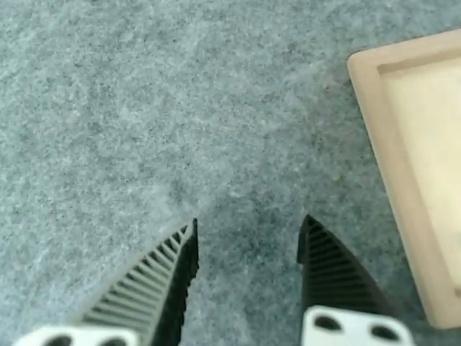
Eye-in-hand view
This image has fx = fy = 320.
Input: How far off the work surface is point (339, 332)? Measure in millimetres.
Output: 69
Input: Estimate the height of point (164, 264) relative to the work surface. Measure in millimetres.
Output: 48
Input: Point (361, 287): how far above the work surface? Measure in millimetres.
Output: 53
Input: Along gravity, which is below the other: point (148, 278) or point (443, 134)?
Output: point (443, 134)
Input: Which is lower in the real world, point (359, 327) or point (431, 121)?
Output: point (431, 121)
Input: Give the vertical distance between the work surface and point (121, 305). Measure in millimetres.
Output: 63
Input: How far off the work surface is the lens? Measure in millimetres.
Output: 149
